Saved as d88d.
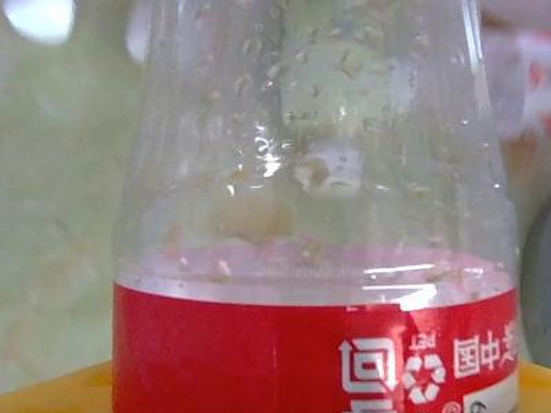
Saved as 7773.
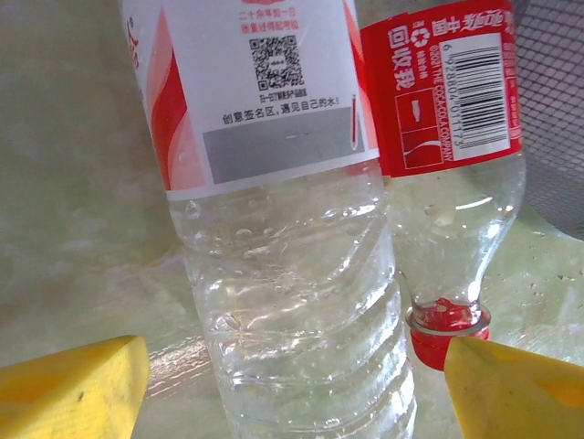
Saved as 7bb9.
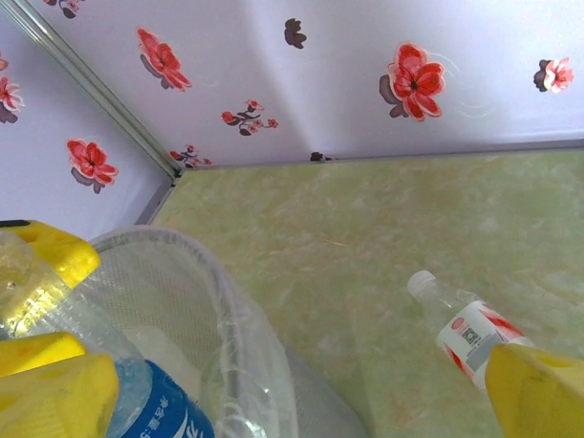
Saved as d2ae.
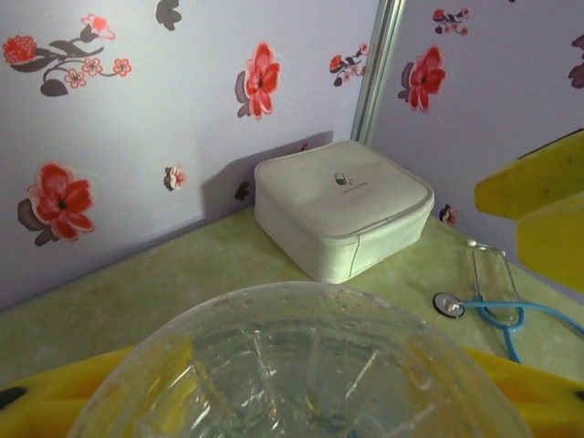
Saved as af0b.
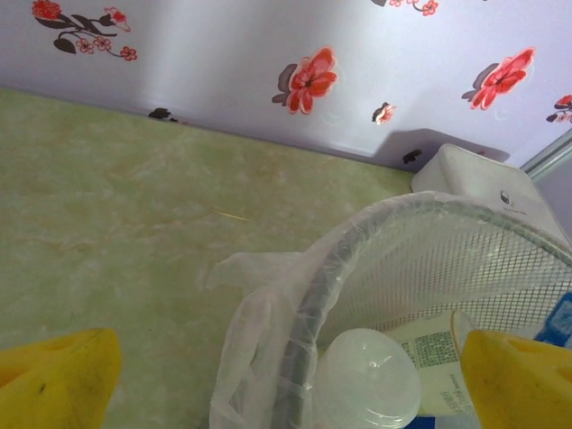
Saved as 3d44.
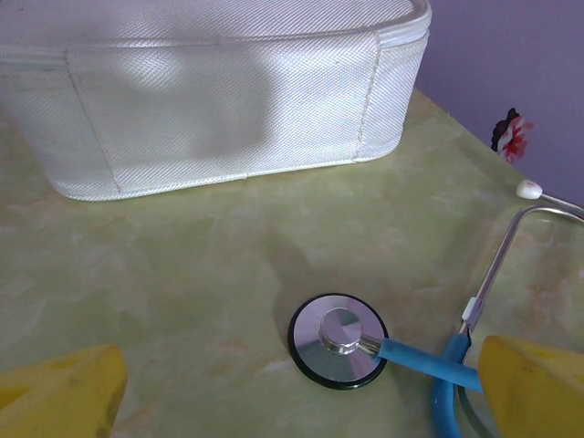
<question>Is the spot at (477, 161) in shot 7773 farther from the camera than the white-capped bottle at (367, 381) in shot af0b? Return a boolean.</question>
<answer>false</answer>
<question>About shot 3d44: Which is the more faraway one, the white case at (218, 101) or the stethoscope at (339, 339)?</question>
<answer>the white case</answer>
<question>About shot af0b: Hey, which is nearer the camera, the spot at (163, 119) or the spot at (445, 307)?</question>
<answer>the spot at (445, 307)</answer>
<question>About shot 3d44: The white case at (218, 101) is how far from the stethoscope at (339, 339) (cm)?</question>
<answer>12.9 cm</answer>
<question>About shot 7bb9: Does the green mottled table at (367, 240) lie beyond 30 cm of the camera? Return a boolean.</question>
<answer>true</answer>
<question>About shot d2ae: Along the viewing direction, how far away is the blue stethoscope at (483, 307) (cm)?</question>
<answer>52.8 cm</answer>
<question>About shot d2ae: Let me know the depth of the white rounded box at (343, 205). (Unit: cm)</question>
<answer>54.7 cm</answer>
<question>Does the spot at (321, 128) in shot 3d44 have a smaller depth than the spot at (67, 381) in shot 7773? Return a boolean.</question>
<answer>false</answer>
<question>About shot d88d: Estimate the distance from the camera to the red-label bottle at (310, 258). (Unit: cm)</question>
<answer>6.1 cm</answer>
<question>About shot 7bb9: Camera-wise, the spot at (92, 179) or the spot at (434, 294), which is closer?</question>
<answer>the spot at (434, 294)</answer>
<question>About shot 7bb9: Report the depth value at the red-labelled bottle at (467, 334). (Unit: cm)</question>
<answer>33.2 cm</answer>
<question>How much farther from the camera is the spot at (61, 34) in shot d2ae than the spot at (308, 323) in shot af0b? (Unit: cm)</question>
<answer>25.3 cm</answer>
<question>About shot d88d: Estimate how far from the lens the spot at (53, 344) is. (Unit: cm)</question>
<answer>26.7 cm</answer>
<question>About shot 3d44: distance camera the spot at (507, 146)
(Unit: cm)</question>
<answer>32.2 cm</answer>
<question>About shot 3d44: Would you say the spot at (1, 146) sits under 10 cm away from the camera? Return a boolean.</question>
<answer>false</answer>
